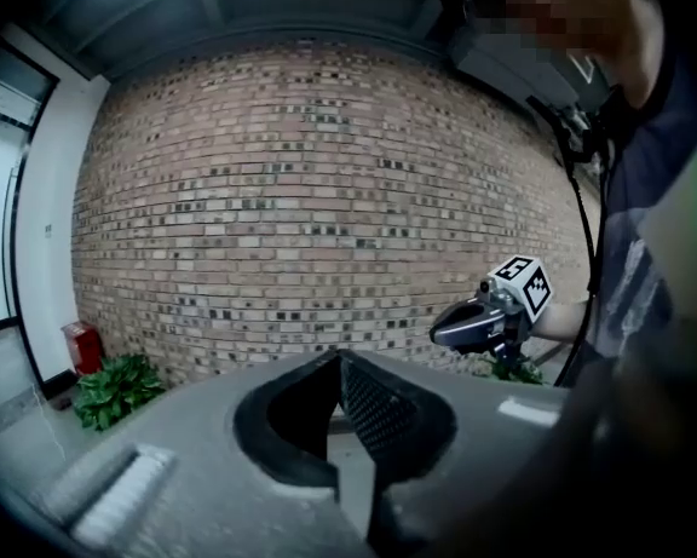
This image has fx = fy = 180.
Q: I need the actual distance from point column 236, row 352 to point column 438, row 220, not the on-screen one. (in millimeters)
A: approx. 1317 millimeters
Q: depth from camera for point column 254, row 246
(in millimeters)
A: approx. 793 millimeters
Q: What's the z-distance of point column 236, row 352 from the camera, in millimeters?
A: approx. 851 millimeters
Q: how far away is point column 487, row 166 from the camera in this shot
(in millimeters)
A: approx. 963 millimeters
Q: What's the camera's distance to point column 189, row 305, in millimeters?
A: approx. 770 millimeters
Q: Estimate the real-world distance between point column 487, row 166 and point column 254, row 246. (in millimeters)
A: approx. 1551 millimeters
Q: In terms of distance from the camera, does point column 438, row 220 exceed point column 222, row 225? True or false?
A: true
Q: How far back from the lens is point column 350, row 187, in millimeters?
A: approx. 829 millimeters
